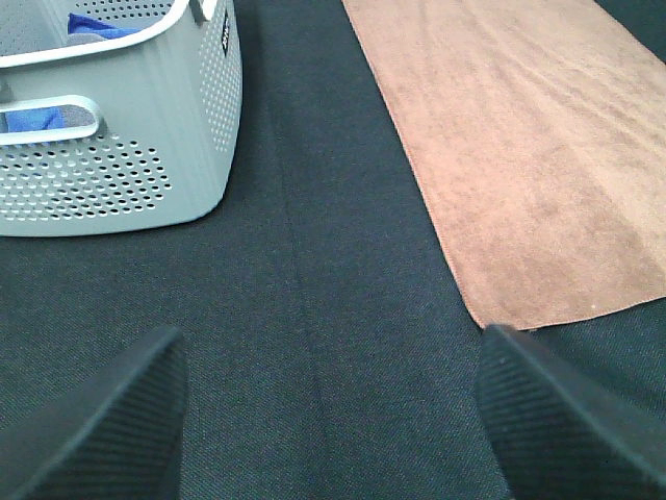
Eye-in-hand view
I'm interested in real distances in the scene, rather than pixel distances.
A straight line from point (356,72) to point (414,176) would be 0.18 m long.
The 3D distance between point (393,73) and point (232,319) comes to 0.35 m.
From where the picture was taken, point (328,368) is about 0.36 m away.
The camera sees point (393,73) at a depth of 0.59 m.
